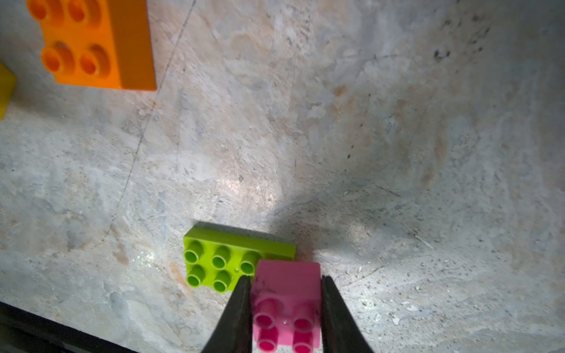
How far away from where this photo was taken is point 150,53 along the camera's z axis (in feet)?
0.289

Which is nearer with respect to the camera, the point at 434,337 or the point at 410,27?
the point at 410,27

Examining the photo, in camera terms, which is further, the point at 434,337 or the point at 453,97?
the point at 434,337

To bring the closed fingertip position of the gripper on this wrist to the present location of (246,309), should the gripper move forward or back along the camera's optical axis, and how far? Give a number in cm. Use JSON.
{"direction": "back", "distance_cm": 1.9}

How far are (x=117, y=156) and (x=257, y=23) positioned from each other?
0.096 meters

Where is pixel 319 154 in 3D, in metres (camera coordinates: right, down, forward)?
(0.015, -0.009, 0.094)

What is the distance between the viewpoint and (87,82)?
0.271ft

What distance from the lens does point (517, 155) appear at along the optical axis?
0.084 metres

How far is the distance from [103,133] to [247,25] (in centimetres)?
9.1

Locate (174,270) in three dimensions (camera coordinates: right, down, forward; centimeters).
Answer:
(-7.3, 5.7, 12.7)

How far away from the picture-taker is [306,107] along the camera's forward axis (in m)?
0.088

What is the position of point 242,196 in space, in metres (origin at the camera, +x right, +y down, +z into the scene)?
(-0.024, 0.011, 0.105)

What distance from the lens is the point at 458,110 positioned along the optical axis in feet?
0.267

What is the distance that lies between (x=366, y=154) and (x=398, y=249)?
0.052 metres

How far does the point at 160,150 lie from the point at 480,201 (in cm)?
15.7

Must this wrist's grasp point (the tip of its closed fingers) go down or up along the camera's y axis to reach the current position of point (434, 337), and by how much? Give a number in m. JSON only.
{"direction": "down", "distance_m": 0.040}

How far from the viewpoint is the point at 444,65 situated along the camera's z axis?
7.8 centimetres

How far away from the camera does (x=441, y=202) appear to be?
0.307ft

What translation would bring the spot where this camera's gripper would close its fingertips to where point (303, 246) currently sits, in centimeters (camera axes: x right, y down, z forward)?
(0.8, -1.4, 1.4)

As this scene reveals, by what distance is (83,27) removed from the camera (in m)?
0.075

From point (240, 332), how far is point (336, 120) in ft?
0.277

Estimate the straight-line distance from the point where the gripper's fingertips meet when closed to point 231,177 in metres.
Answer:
0.058

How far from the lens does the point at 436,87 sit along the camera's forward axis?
8.0cm

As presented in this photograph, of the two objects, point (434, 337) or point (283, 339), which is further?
point (434, 337)

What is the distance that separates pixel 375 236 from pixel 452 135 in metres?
0.054
